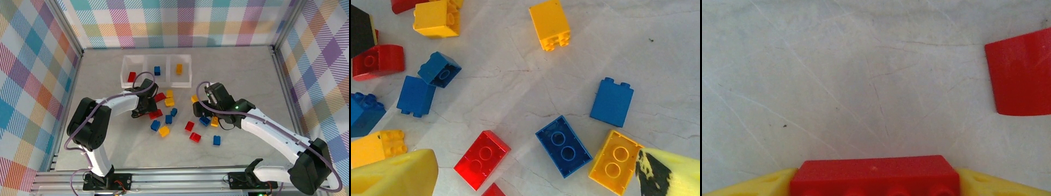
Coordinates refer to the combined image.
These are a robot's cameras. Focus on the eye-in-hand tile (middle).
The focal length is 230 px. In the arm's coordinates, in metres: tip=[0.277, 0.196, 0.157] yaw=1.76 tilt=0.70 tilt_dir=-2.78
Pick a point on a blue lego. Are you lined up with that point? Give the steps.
Blue lego: pixel (563, 145)
Going straight down, the gripper lands at: (554, 142)
Gap right in the picture ~ 0.008 m
Gap up in the picture ~ -0.002 m
Picture right, in the arm's axes = (cos(yaw), sin(yaw)) = (cos(1.76), sin(1.76)) = (-0.188, 0.982)
Picture up, in the arm's axes = (-sin(yaw), cos(yaw)) = (-0.982, -0.188)
Move = gap right * picture right + gap up * picture up = 0.008 * (-0.188, 0.982) + (-0.002) * (-0.982, -0.188) = (0.000, 0.008) m
Goal = tip + move = (0.277, 0.196) + (0.000, 0.008) = (0.277, 0.204) m
Length of the move = sqrt(0.000**2 + 0.008**2) = 0.008 m
Lined up (within 0.02 m)? 0.008 < 0.02, so yes
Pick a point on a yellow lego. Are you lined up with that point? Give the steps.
Yellow lego: pixel (615, 162)
Going straight down, the gripper lands at: (554, 142)
Gap right in the picture ~ 0.054 m
Gap up in the picture ~ -0.017 m
Picture right, in the arm's axes = (cos(yaw), sin(yaw)) = (cos(1.76), sin(1.76)) = (-0.188, 0.982)
Picture up, in the arm's axes = (-sin(yaw), cos(yaw)) = (-0.982, -0.188)
Move = gap right * picture right + gap up * picture up = 0.054 * (-0.188, 0.982) + (-0.017) * (-0.982, -0.188) = (0.007, 0.056) m
Goal = tip + move = (0.277, 0.196) + (0.007, 0.056) = (0.284, 0.252) m
Length of the move = sqrt(0.007**2 + 0.056**2) = 0.056 m
Lined up (within 0.02 m)? 0.056 >= 0.02, so no
